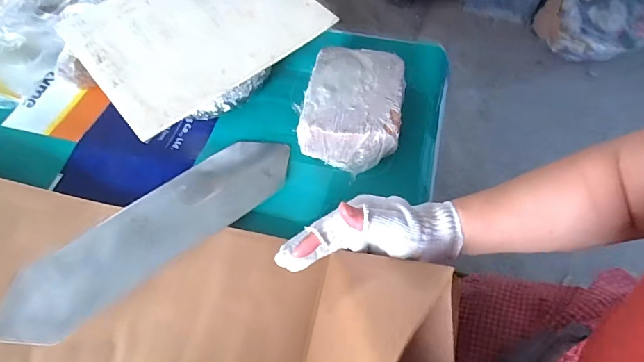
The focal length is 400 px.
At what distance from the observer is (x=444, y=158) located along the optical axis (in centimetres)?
124.4

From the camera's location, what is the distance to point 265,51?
1.601ft

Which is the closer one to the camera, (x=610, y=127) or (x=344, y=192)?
(x=344, y=192)

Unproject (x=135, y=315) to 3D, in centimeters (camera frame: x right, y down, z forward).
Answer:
(-18.5, 13.4, 41.1)

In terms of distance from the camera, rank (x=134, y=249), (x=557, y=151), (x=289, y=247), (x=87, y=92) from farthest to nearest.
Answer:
(x=557, y=151), (x=87, y=92), (x=134, y=249), (x=289, y=247)

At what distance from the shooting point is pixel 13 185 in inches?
18.71

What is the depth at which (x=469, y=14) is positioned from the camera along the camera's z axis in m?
1.51

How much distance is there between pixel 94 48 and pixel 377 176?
38.2cm

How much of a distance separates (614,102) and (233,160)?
1.39 metres

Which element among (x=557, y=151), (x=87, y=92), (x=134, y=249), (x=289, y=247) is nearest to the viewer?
(x=289, y=247)

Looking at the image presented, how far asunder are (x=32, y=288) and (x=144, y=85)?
0.24 meters

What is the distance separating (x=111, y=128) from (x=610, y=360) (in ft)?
1.83

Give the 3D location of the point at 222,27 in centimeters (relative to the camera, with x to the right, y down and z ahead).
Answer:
(-12.7, -19.8, 51.5)

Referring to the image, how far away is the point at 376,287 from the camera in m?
0.35

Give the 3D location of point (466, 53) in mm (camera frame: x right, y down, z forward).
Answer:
(523, -459, 1407)

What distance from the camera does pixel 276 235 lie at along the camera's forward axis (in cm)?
45.2

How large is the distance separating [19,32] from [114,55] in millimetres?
149

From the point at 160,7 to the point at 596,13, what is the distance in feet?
4.19

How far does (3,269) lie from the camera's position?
42.9cm

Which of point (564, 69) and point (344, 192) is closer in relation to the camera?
point (344, 192)

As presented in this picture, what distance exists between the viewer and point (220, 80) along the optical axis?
46.9 cm

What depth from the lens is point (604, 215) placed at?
1.134 feet

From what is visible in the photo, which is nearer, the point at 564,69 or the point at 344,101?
the point at 344,101
